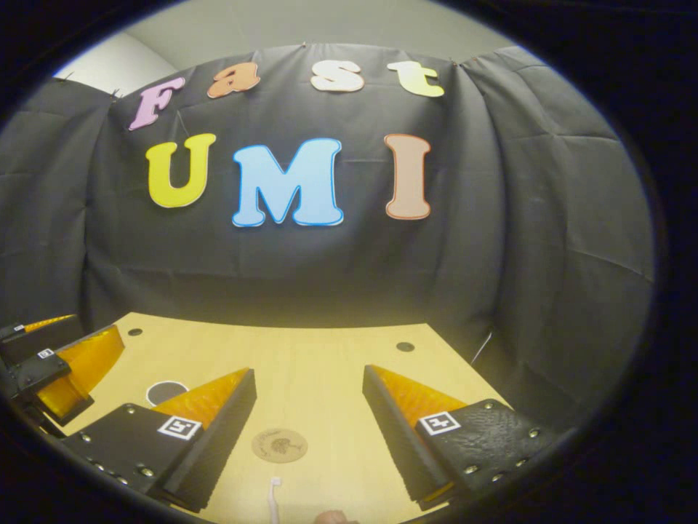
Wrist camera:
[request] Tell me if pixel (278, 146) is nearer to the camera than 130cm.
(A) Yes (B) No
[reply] A
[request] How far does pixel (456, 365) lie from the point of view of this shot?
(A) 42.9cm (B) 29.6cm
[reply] A
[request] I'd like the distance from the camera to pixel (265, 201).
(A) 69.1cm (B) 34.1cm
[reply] A
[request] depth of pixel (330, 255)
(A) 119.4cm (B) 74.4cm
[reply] B
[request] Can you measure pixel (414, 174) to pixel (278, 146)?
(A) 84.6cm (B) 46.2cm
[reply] B
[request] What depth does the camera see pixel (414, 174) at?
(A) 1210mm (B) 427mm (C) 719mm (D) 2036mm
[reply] C
